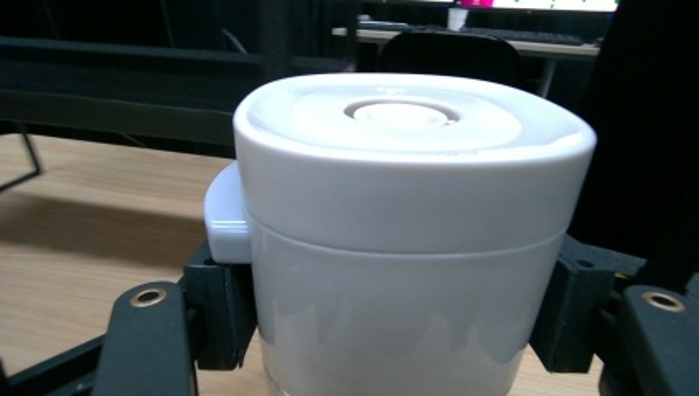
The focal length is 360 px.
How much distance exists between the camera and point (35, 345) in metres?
0.212

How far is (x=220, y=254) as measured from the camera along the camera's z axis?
2.70 inches

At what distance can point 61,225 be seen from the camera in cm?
32.0

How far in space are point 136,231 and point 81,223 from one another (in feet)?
0.181

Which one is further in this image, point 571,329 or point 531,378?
point 531,378

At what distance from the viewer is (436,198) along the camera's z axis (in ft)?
0.163

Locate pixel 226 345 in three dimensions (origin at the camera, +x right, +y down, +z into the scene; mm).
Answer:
(-26, 31, 75)

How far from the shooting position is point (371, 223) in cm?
5.2

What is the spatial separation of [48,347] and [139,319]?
0.219 metres

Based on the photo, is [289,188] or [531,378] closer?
[289,188]

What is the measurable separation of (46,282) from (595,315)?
328mm

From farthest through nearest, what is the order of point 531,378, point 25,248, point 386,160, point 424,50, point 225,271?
point 424,50 > point 25,248 > point 531,378 > point 225,271 > point 386,160

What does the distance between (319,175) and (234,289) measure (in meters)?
0.037

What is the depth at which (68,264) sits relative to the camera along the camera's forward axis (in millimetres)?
275

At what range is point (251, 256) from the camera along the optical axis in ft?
0.227

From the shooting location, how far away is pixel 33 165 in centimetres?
41.5

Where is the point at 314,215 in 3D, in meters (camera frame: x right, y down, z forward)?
(-0.005, 0.003, 0.053)

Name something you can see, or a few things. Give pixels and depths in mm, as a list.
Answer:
- white lidded container (404,240): 53 mm
